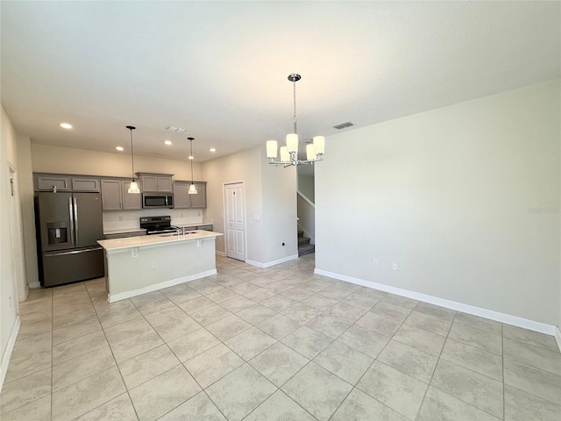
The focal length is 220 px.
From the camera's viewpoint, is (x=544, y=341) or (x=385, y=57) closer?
(x=385, y=57)

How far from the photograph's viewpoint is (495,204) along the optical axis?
2.86 metres

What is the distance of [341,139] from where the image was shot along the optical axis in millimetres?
4297

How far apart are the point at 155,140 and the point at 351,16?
4347mm

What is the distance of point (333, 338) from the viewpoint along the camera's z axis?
8.39 feet

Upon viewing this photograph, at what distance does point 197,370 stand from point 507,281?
3.73 meters

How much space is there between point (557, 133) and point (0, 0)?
16.4 ft

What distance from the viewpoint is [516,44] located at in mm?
1918

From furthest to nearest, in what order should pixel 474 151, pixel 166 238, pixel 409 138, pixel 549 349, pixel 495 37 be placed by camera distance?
pixel 166 238 → pixel 409 138 → pixel 474 151 → pixel 549 349 → pixel 495 37

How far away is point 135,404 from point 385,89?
12.7 feet

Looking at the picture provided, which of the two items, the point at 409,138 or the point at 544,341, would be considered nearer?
the point at 544,341

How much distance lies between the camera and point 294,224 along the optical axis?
611 centimetres

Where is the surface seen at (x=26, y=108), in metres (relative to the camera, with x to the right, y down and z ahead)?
(-3.40, -1.37, 3.01)

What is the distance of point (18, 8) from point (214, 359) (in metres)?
3.12

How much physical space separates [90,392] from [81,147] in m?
5.30

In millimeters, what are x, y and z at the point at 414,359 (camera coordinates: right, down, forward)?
(1315, 1462, 2213)

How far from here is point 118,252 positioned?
3.67 metres

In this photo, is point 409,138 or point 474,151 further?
point 409,138

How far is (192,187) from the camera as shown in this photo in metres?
4.68

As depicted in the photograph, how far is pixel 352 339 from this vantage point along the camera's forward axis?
99.3 inches

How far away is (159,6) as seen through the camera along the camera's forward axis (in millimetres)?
1514

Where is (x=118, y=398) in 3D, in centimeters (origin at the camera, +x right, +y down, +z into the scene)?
(-129, 150, 180)

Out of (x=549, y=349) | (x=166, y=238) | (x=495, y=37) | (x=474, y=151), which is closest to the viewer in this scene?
(x=495, y=37)
